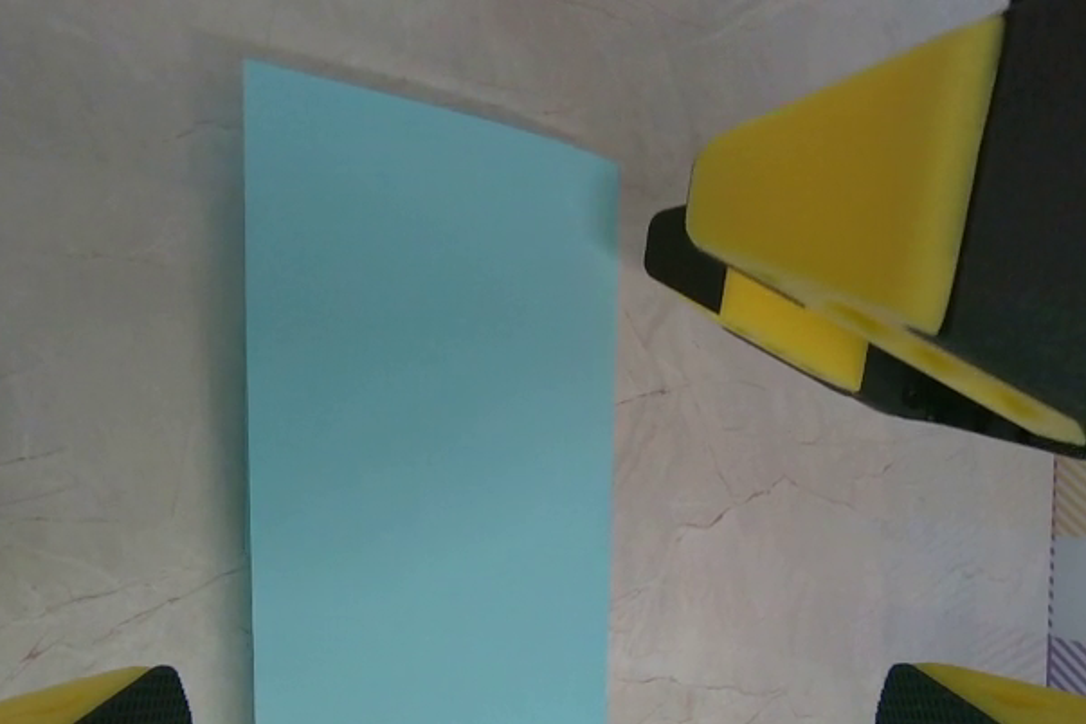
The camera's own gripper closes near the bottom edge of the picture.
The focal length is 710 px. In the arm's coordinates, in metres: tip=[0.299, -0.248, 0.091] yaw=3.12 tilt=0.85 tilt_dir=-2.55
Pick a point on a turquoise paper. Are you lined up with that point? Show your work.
Turquoise paper: at (433, 244)
Where the gripper would land if it went straight down: (298, 609)
Gap right in the image ≈ 0.029 m
Gap up in the image ≈ 0.078 m
Image right, in the arm's axes = (cos(yaw), sin(yaw)) = (cos(3.12), sin(3.12)) = (-1.000, 0.022)
Image up, in the arm's axes = (-sin(yaw), cos(yaw)) = (-0.022, -1.000)
Move = gap right · image right + gap up · image up = 0.029 · (-1.000, 0.022) + 0.078 · (-0.022, -1.000) = (-0.031, -0.077) m
Target = tip + move = (0.299, -0.248) + (-0.031, -0.077) = (0.268, -0.325) m
Distance to move = √((-0.031)² + (-0.077)²) = 0.083 m
Lined up (within 0.02 m)? 0.083 ≥ 0.02, so no
